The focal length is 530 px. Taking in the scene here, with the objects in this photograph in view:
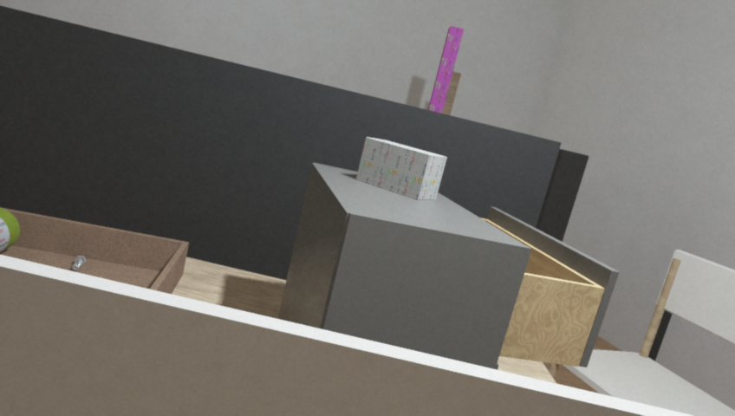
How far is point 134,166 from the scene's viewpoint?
56.22 inches

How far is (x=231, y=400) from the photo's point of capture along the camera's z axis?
40.9cm

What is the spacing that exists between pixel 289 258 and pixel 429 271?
873mm

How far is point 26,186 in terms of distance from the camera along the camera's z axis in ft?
4.73

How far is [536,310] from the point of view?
2.321 ft

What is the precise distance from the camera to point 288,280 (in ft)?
3.33

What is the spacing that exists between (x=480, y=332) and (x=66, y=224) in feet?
2.89

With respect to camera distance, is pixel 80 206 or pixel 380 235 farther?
pixel 80 206

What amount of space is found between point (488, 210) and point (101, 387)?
1162 mm

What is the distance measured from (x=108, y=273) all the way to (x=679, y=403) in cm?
154.9

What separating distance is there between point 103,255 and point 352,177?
1.911 ft

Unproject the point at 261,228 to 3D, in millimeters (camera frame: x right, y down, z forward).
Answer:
(-291, 56, 1452)

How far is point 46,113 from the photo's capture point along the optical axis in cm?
140.7

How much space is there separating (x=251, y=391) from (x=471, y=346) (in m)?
0.36

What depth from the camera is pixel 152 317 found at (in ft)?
1.31

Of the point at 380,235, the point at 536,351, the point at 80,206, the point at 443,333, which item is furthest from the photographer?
the point at 80,206

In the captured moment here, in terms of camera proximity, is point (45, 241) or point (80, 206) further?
point (80, 206)

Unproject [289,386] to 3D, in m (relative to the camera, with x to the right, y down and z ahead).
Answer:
(-0.060, 0.137, 0.406)

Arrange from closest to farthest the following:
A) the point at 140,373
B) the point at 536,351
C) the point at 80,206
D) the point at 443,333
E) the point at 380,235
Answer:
the point at 140,373 < the point at 380,235 < the point at 443,333 < the point at 536,351 < the point at 80,206

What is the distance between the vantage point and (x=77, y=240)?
110.4 centimetres

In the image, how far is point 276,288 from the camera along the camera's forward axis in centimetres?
121.5

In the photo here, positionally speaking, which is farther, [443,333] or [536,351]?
[536,351]

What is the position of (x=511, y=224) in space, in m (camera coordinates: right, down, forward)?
(0.270, 0.032, 0.991)
